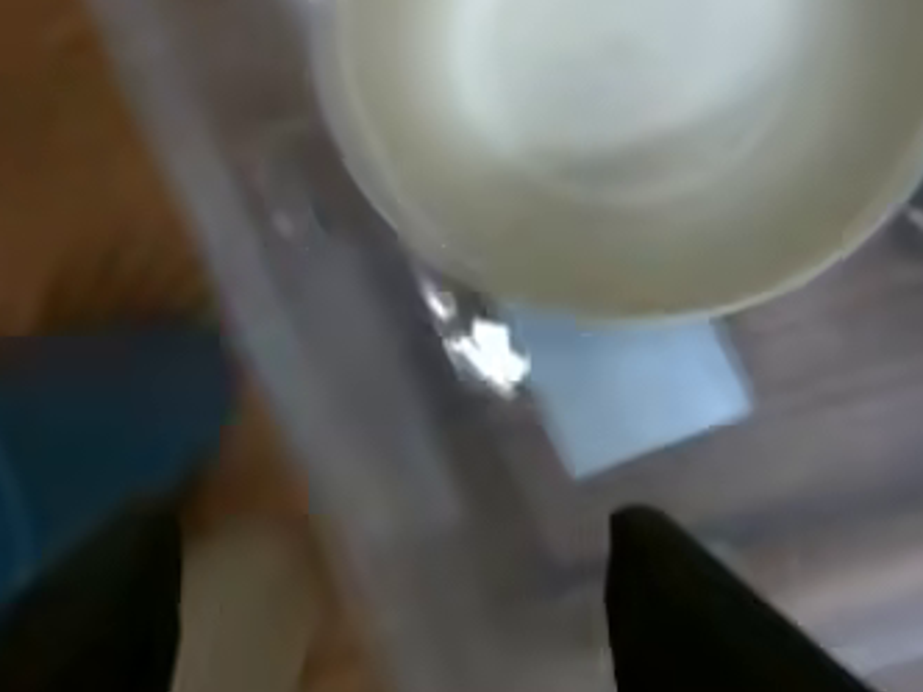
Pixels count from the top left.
Aligning the TCP with the container at 843,493 requires a shift to the right.
Only counting the approach direction, the container at 843,493 is forward of the fingertip plane by 18.3 centimetres.
